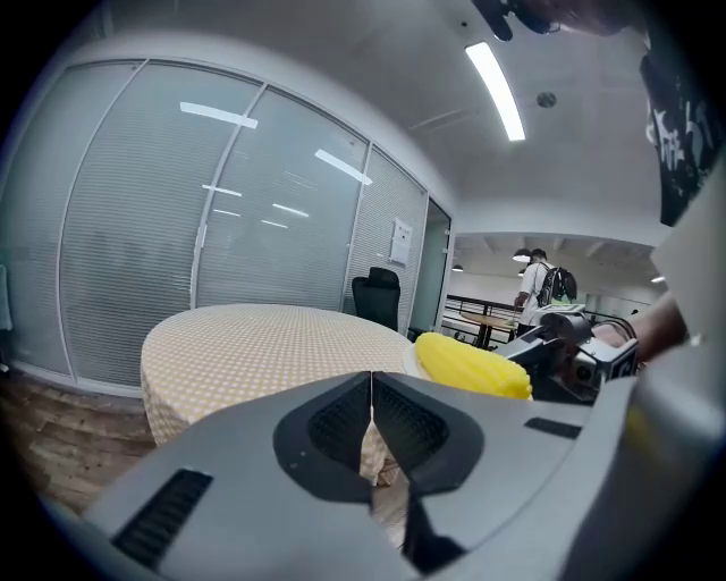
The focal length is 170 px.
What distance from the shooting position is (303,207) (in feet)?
3.703

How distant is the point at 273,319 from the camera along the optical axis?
27.79 inches

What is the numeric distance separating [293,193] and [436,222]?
8.033ft

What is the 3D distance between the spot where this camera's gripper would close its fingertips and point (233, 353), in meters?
0.428

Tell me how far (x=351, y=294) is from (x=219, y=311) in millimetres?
1033

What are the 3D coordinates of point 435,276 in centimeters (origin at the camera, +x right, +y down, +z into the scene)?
(121.1, -23.2, 276.4)

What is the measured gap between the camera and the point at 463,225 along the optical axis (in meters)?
2.621

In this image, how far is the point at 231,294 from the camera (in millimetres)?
914

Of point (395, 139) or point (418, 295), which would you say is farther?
point (418, 295)

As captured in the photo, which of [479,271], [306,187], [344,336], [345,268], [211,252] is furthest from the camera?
[479,271]

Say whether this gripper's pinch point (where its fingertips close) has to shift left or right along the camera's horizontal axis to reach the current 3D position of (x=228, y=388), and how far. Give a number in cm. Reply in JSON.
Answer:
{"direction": "left", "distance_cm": 25.1}

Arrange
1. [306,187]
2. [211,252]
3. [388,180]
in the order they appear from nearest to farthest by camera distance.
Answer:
[211,252]
[306,187]
[388,180]

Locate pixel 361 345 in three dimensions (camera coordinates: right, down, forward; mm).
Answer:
(-7, 198, 592)

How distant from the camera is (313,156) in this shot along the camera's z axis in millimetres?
1091

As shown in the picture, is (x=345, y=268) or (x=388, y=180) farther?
(x=388, y=180)

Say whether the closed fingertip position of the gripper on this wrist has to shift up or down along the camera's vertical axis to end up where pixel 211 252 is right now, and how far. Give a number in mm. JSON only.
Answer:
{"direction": "up", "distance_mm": 274}

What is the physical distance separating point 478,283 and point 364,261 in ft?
12.623

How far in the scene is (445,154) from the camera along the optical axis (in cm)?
229.8

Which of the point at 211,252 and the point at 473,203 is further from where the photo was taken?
the point at 473,203

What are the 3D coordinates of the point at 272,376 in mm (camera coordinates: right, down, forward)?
(-190, 182, 315)

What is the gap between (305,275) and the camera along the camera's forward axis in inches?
48.22

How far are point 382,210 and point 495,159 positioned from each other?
2.521 metres

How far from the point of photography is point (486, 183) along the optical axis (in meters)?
2.348

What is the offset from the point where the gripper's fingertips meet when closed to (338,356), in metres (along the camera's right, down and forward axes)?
(-0.079, 0.139, 0.360)

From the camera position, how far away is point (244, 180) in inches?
33.15

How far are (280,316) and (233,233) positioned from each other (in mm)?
620

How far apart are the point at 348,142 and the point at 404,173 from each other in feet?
2.595
